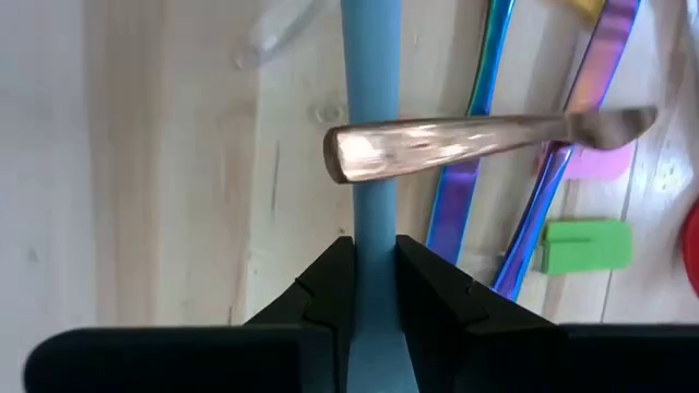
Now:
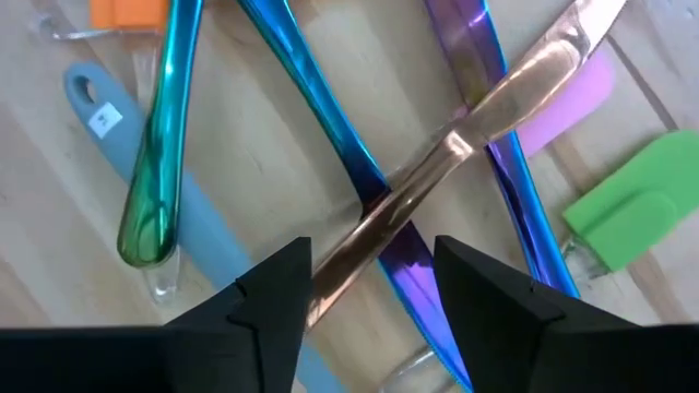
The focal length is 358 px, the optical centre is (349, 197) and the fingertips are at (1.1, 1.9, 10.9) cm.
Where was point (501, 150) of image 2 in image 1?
[553, 161]
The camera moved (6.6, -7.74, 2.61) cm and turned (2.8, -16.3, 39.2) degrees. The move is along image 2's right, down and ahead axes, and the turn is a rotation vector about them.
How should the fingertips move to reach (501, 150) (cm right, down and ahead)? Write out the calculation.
Match in image 1: (553, 161)
Lens distortion: small
Without the rotation = (553, 161) rotated by (-2.8, 16.3, -39.2) degrees = (620, -11)
Shift in y = -11 - 150 = -161 px
Pixels from centre = -11 - 197 = -208 px
Depth = (focal length * move down - pixels from centre * move ahead) / shift = (358 * (-7.74) - (-208) * 2.61) / (-161) = (-2770.92 - (-542.88)) / (-161) = -2228.04 / (-161) = 13.8 cm
Right of the camera = (x - centre x) * depth / focal length = (501 - 349) * 13.8 / 358 = 5.9 cm
Down from the camera = (y - centre y) * depth / focal length = (150 - 197) * 13.8 / 358 = -1.8 cm
Offset = (right, down, depth) - fingertips = (5.9, -1.8, 13.8) - (1.1, 1.9, 10.9) = (4.8, -3.7, 2.9) cm
Would closing now pinch that exact spot? no
